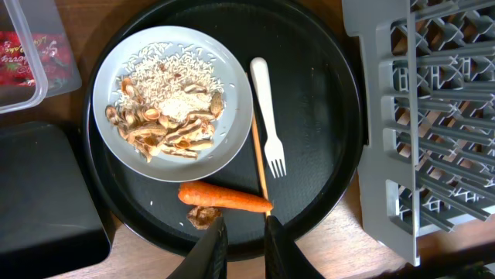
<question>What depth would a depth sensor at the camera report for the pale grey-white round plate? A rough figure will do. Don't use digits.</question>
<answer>Thirty-three centimetres.</answer>
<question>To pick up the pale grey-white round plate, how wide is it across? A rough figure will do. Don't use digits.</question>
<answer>Nineteen centimetres.</answer>
